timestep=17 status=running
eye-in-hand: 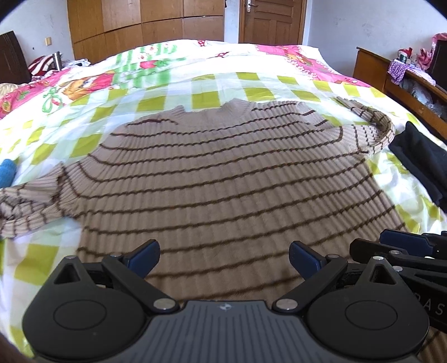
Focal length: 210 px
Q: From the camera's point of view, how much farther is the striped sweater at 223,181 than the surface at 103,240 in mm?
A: 60mm, approximately.
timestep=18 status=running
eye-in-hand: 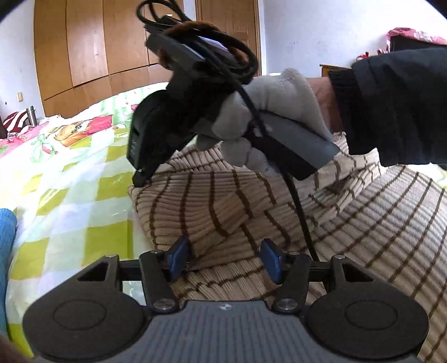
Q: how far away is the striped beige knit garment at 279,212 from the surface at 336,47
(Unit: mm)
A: 2147mm or so.
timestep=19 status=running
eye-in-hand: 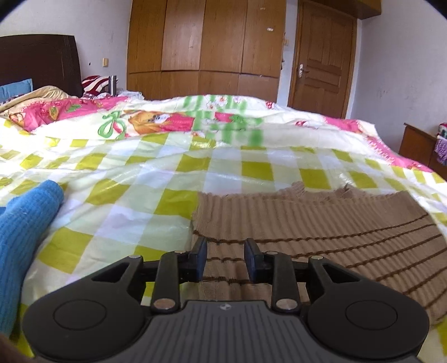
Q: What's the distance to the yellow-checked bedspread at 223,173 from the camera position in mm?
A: Around 338mm.
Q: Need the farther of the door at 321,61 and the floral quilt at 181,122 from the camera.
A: That would be the door.
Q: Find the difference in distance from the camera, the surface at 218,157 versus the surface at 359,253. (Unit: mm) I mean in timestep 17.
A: The gap is 137mm.
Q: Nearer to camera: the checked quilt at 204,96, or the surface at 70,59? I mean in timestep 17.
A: The checked quilt at 204,96.
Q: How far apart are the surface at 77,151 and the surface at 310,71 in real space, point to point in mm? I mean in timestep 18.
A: approx 2376mm
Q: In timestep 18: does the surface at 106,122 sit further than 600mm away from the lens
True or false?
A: False
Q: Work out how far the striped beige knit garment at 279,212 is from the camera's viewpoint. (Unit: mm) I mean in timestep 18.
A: The striped beige knit garment at 279,212 sits about 205mm away.
